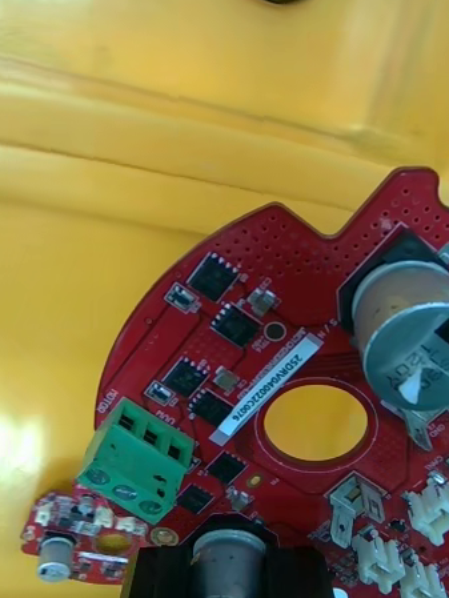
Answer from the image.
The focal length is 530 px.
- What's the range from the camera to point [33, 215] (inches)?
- About 8.2 in.
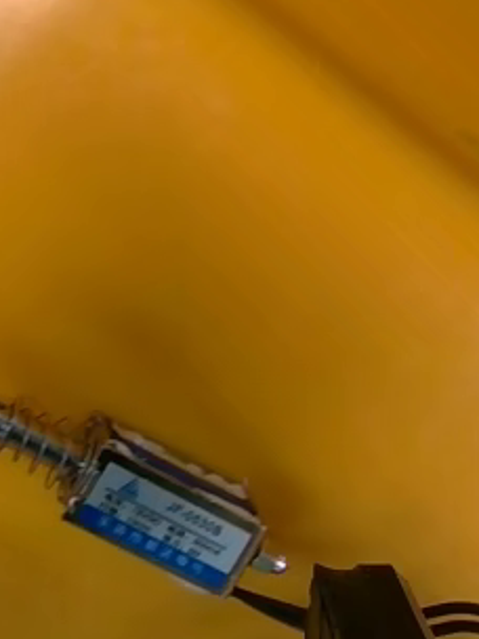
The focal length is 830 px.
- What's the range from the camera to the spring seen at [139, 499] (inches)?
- About 5.2 in.
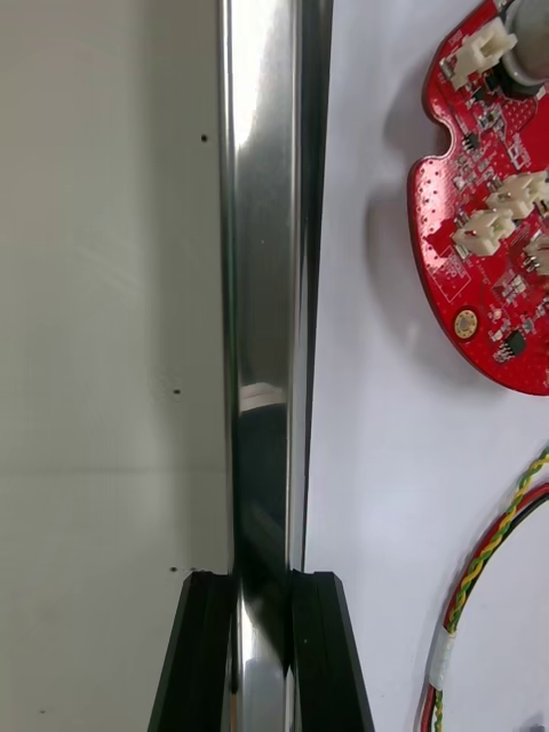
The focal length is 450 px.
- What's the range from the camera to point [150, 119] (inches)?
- About 4.1 in.
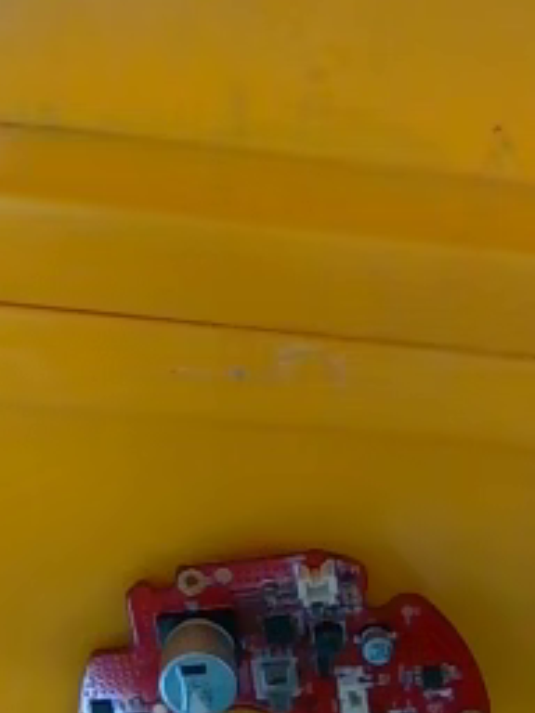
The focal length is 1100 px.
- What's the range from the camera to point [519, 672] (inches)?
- About 10.4 in.
